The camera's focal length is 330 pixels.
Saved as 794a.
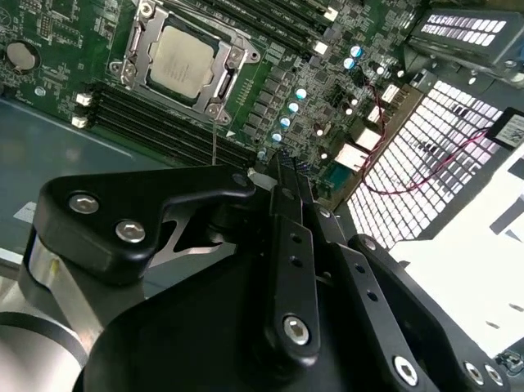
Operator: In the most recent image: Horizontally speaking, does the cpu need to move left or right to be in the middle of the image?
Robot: right
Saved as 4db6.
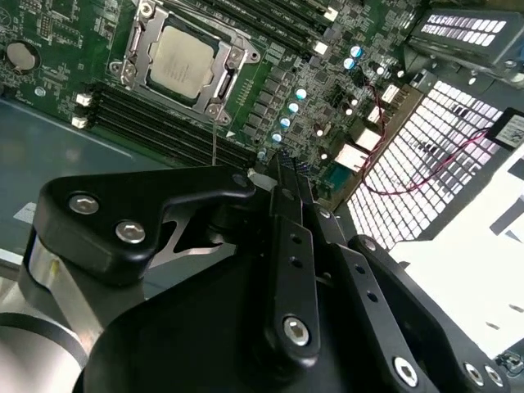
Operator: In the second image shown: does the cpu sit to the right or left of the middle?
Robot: left
